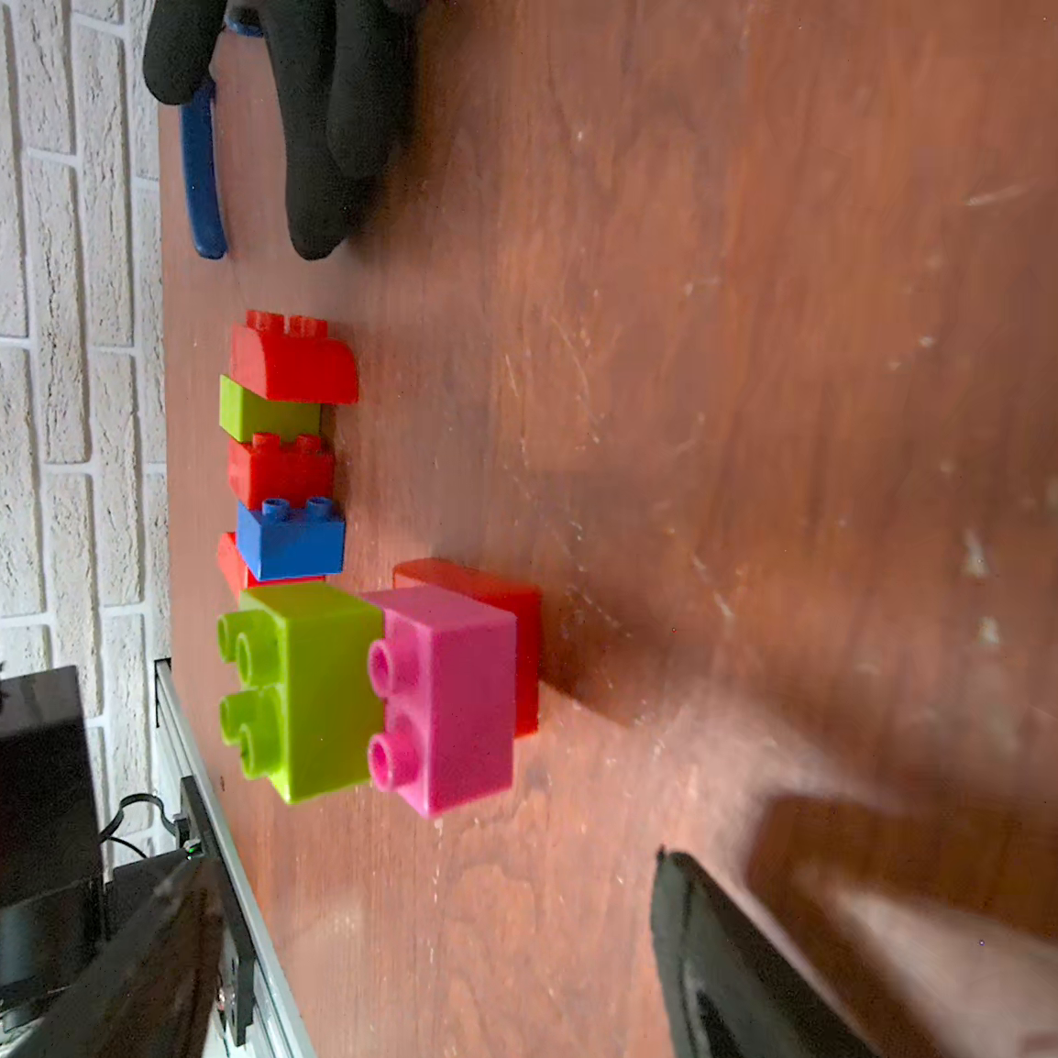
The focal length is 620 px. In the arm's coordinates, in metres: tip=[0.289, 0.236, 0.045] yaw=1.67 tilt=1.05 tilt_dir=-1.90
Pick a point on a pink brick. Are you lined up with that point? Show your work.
Pink brick: at (449, 696)
Going straight down, the gripper lands at: (617, 822)
Offset right in the picture ≈ -0.010 m
Offset up in the picture ≈ 0.025 m
Picture right, in the arm's axes = (cos(yaw), sin(yaw)) = (cos(1.67), sin(1.67)) = (-0.099, 0.995)
Picture up, in the arm's axes = (-sin(yaw), cos(yaw)) = (-0.995, -0.099)
Move = offset right × picture right + offset up × picture up = -0.010 × (-0.099, 0.995) + 0.025 × (-0.995, -0.099) = (-0.024, -0.012) m
Goal = tip + move = (0.289, 0.236) + (-0.024, -0.012) = (0.265, 0.224) m
Length of the move = √((-0.024)² + (-0.012)²) = 0.027 m
Lined up (within 0.02 m)? 0.027 ≥ 0.02, so no
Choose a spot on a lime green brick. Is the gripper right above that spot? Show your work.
Lime green brick: at (305, 686)
Going straight down, the gripper lands at: (617, 822)
Offset right in the picture ≈ -0.027 m
Offset up in the picture ≈ 0.025 m
Picture right, in the arm's axes = (cos(yaw), sin(yaw)) = (cos(1.67), sin(1.67)) = (-0.099, 0.995)
Picture up, in the arm's axes = (-sin(yaw), cos(yaw)) = (-0.995, -0.099)
Move = offset right × picture right + offset up × picture up = -0.027 × (-0.099, 0.995) + 0.025 × (-0.995, -0.099) = (-0.022, -0.029) m
Goal = tip + move = (0.289, 0.236) + (-0.022, -0.029) = (0.267, 0.207) m
Length of the move = √((-0.022)² + (-0.029)²) = 0.036 m
Lined up (within 0.02 m)? 0.036 ≥ 0.02, so no
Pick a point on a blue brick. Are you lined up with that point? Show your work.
Blue brick: at (292, 542)
Going straight down, the gripper lands at: (617, 822)
Offset right in the picture ≈ -0.132 m
Offset up in the picture ≈ 0.038 m
Picture right, in the arm's axes = (cos(yaw), sin(yaw)) = (cos(1.67), sin(1.67)) = (-0.099, 0.995)
Picture up, in the arm's axes = (-sin(yaw), cos(yaw)) = (-0.995, -0.099)
Move = offset right × picture right + offset up × picture up = -0.132 × (-0.099, 0.995) + 0.038 × (-0.995, -0.099) = (-0.025, -0.135) m
Goal = tip + move = (0.289, 0.236) + (-0.025, -0.135) = (0.264, 0.101) m
Length of the move = √((-0.025)² + (-0.135)²) = 0.137 m
Lined up (within 0.02 m)? 0.137 ≥ 0.02, so no
